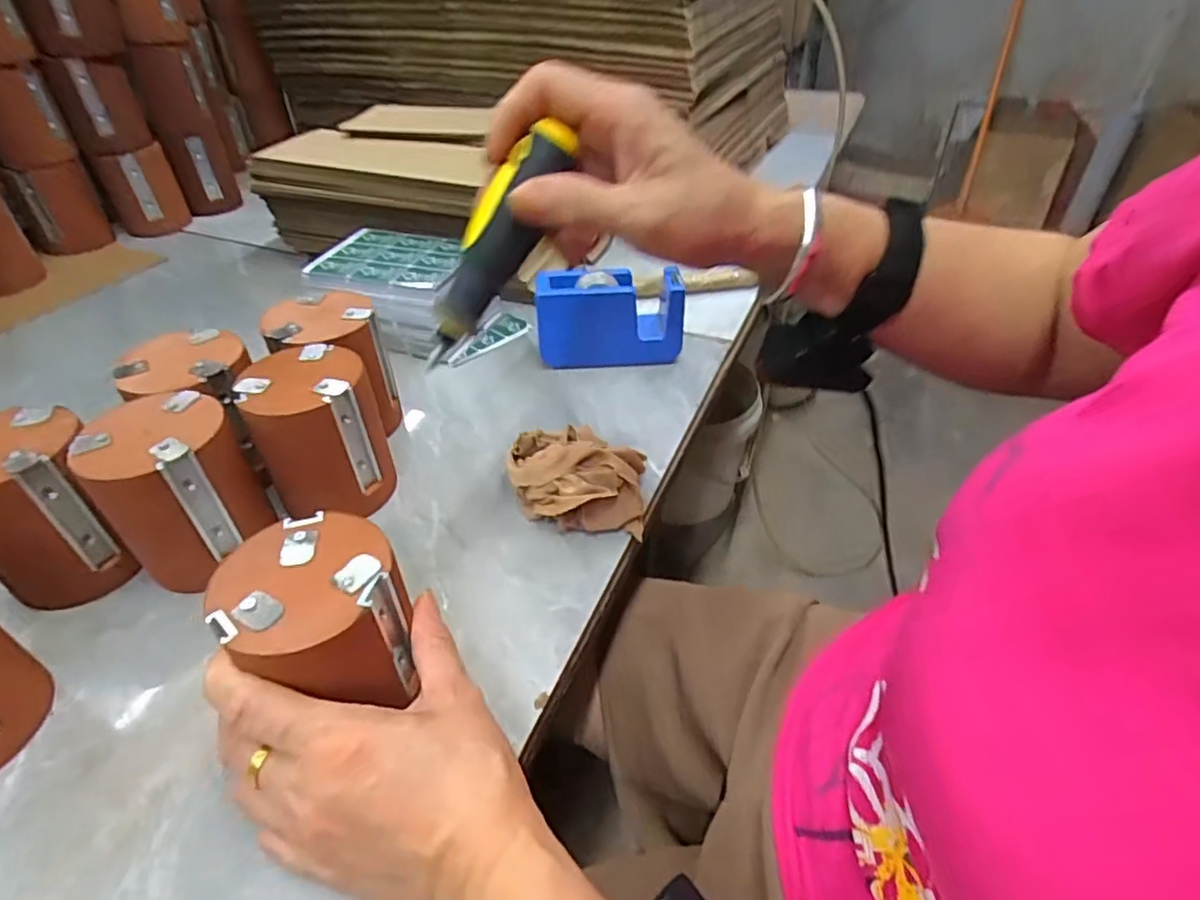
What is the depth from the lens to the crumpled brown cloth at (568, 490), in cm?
45.6
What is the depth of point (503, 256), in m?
0.290
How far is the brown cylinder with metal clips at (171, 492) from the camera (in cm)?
39.6
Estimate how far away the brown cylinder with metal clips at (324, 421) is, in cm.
43.6
